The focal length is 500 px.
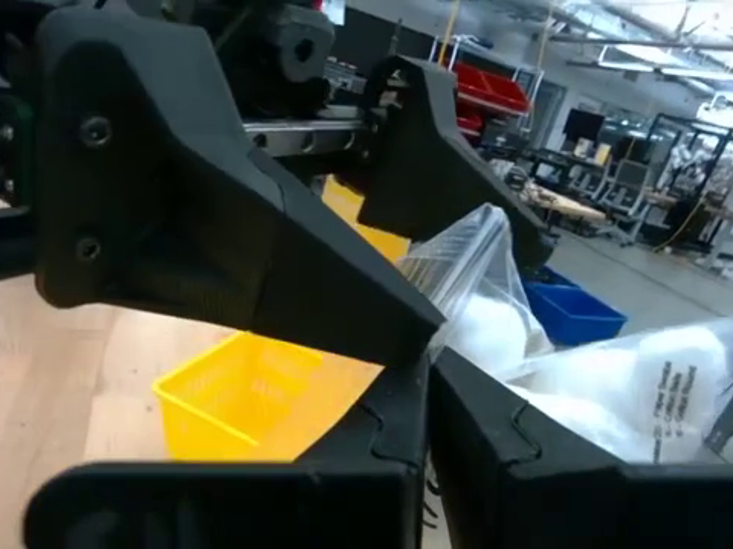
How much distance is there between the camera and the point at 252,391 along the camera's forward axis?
0.401 meters

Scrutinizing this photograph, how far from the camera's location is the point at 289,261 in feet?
0.305

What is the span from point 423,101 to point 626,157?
557.8 centimetres

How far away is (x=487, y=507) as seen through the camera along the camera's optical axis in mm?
64

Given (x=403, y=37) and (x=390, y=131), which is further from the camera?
(x=403, y=37)

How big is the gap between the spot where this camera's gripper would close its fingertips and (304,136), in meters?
0.080

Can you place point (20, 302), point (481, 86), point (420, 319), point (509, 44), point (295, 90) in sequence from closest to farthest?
point (420, 319)
point (295, 90)
point (20, 302)
point (481, 86)
point (509, 44)

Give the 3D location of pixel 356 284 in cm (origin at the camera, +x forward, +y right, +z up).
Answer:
(9.3, -0.2, -0.2)

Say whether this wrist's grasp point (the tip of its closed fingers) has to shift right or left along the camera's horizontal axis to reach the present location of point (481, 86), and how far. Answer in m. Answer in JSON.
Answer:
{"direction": "right", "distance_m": 0.920}

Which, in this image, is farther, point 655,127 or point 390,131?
point 655,127

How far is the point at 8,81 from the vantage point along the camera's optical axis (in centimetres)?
9.1

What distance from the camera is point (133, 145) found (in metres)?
0.089

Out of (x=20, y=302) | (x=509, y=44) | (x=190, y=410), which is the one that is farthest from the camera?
(x=509, y=44)

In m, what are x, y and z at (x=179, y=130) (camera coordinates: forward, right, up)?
(0.087, -0.033, 0.025)

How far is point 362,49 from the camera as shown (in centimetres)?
425.3

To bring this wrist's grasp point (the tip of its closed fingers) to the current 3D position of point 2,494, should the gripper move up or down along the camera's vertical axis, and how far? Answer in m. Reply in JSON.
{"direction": "down", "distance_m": 0.104}

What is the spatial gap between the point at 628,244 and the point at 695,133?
49.07 inches

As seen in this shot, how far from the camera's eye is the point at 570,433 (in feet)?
0.212

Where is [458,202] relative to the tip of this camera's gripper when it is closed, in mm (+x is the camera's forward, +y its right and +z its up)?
(52, 18, 43)

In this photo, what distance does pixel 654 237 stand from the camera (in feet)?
16.577

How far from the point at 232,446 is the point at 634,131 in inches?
221.83

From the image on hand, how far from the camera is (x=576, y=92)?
4.988 metres

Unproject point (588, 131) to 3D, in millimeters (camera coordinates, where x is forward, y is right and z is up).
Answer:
(4868, 2207, 1417)

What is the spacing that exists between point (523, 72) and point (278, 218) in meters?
5.496

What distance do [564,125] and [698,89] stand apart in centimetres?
134.1

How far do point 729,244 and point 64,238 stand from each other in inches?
240.17

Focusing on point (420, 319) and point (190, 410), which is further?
point (190, 410)
